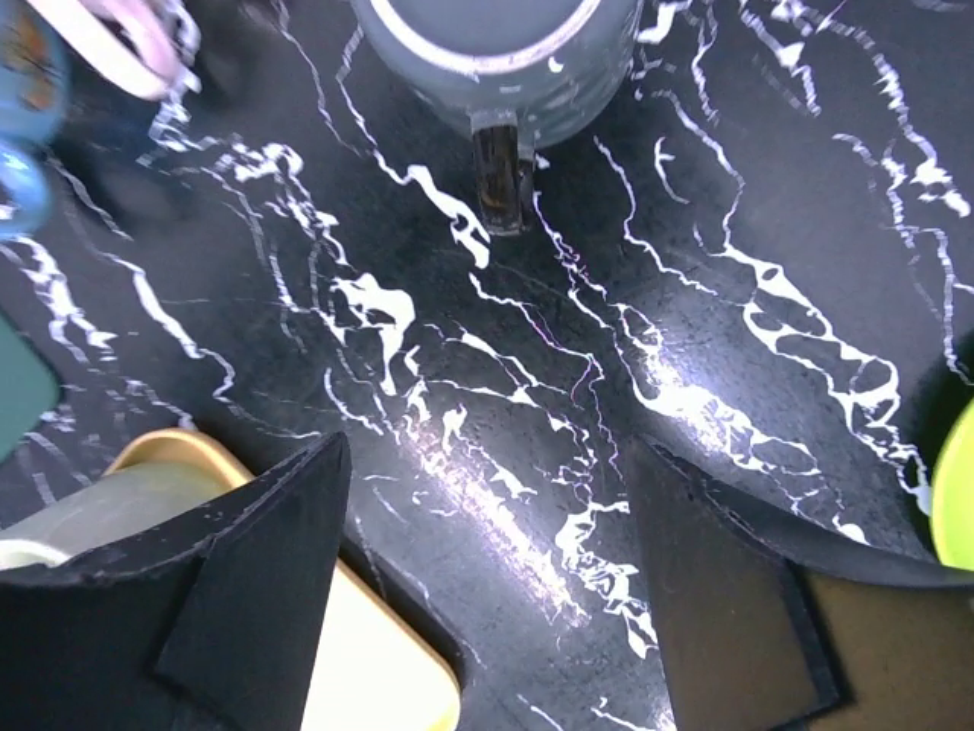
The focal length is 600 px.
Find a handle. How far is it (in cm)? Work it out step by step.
Position in the image: (22, 174)
Edges: (25, 153), (25, 235)
Apparent size = 235 - 153 = 82 px
True size ~ 3.7 cm
Distance from the camera = focal length * true size / apparent size = 600 * 3.7 / 82 = 27.1 cm
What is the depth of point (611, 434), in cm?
27.0
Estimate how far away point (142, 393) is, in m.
0.299
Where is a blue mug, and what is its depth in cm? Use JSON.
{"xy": [32, 49], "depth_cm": 24.8}
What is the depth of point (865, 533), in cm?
26.4
